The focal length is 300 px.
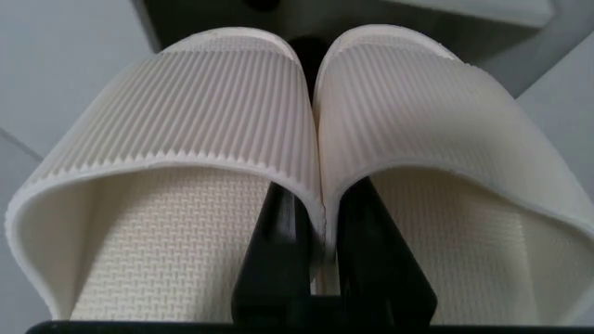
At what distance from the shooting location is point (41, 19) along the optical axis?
24.4 centimetres

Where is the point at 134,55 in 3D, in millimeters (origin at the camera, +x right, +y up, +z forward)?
(-138, 94, 260)

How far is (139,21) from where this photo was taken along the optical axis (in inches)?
9.06

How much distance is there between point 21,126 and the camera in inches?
15.87

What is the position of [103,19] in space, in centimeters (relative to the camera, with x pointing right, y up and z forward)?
(-14.7, 11.2, 23.3)

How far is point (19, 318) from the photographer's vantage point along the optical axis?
2.183 ft

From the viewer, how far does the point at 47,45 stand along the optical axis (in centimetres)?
26.8

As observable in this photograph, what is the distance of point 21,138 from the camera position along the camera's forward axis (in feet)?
1.420

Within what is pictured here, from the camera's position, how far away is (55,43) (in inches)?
10.36

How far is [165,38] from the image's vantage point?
242mm

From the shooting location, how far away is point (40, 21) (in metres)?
0.246

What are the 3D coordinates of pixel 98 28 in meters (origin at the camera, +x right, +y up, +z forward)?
(-0.156, 0.108, 0.241)
